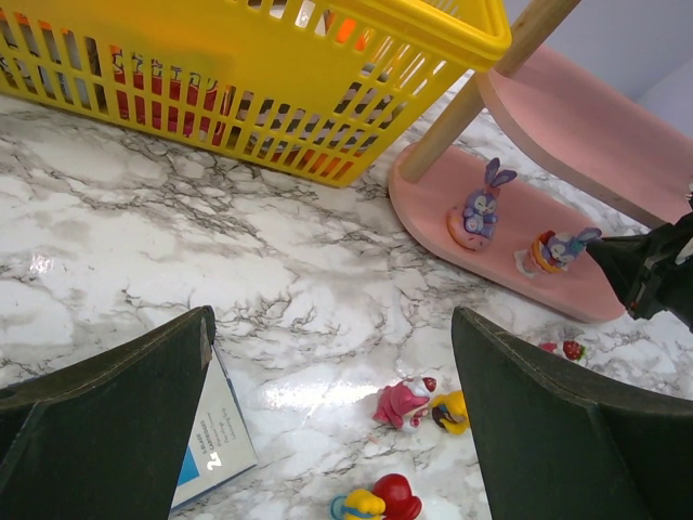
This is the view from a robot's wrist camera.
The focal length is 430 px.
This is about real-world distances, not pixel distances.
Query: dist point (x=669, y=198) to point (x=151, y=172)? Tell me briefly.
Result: My estimate is 51.2 centimeters.
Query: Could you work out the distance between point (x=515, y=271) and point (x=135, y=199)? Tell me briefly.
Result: It's about 43.4 centimeters.
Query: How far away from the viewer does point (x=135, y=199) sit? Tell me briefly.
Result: It's roughly 39.7 centimeters from the lens.
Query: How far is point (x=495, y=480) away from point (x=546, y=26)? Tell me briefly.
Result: Estimated: 35.3 centimeters.
